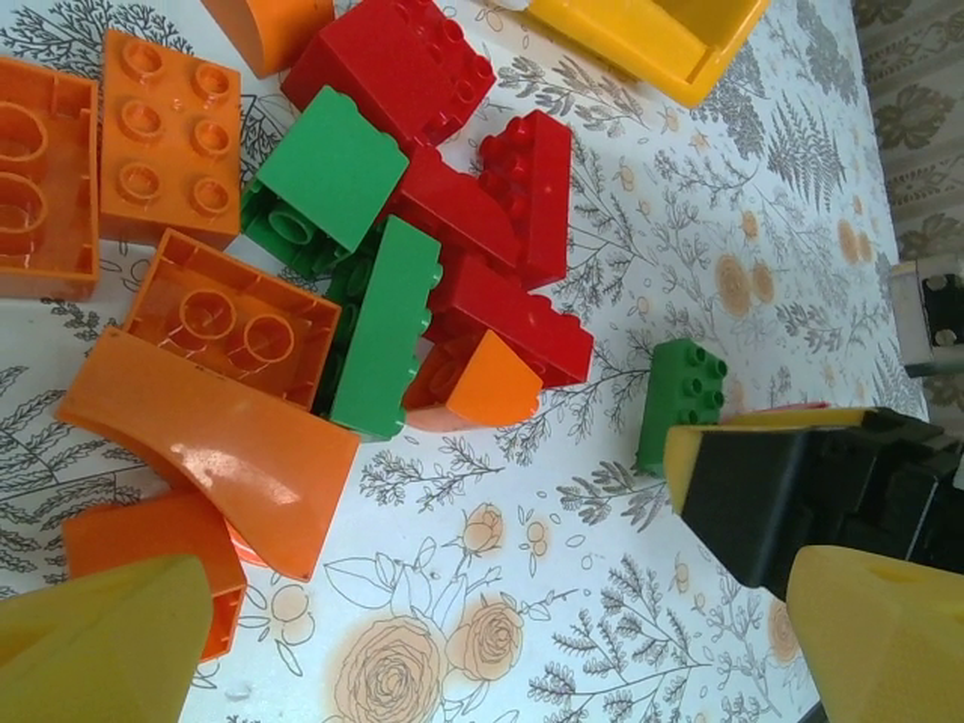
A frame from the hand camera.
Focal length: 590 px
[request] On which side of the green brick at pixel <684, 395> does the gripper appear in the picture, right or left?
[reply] left
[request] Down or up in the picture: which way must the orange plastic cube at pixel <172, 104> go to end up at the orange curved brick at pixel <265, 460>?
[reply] down
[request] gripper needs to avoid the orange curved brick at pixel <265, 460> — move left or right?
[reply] right
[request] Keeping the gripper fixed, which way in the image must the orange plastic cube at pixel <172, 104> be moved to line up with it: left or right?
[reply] right
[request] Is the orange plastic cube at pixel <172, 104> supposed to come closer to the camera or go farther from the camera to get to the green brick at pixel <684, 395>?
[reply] farther
